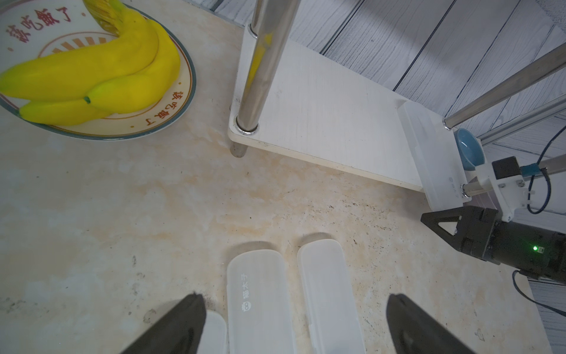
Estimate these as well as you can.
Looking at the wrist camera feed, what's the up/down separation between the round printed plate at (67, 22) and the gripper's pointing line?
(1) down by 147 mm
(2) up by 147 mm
(2) up by 147 mm
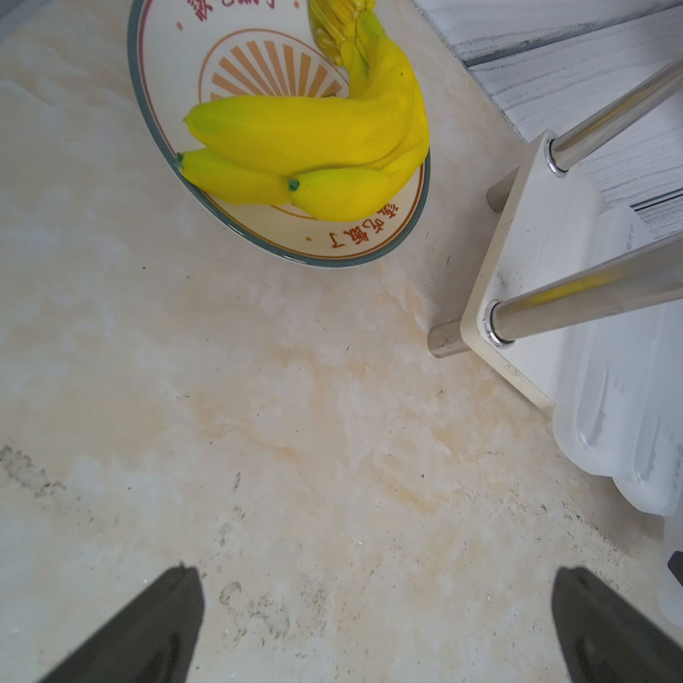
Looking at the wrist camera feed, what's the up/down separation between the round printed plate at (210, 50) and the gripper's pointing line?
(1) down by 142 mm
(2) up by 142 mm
(2) up by 142 mm
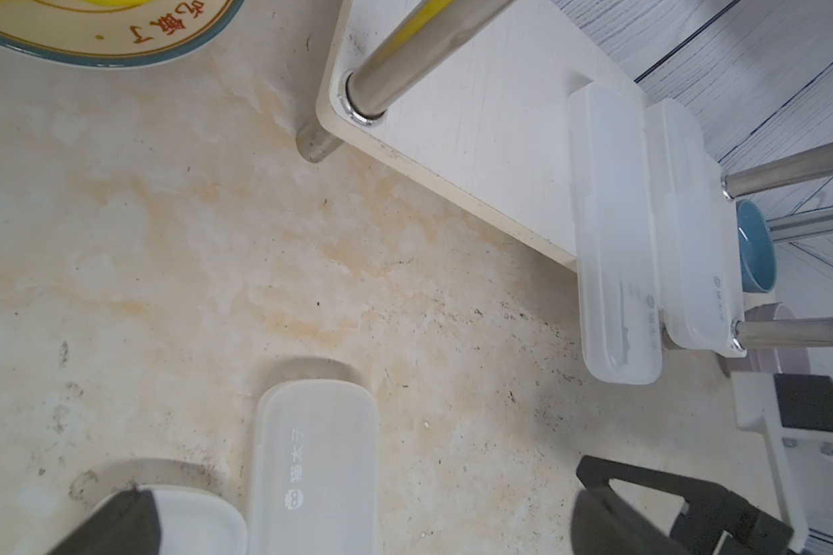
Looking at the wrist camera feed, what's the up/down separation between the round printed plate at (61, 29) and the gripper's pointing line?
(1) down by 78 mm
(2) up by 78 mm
(2) up by 78 mm
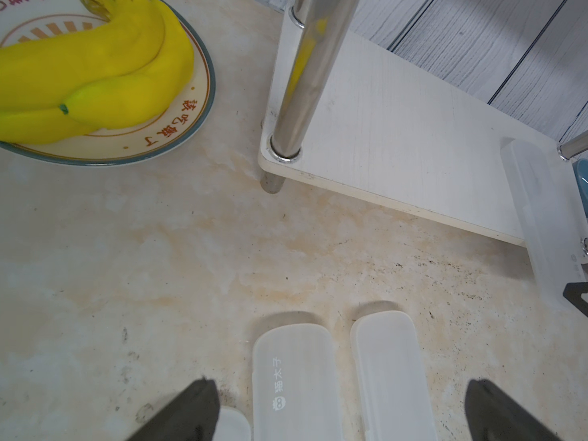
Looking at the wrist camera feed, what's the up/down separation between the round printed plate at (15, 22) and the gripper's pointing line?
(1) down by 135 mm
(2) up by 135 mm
(2) up by 135 mm
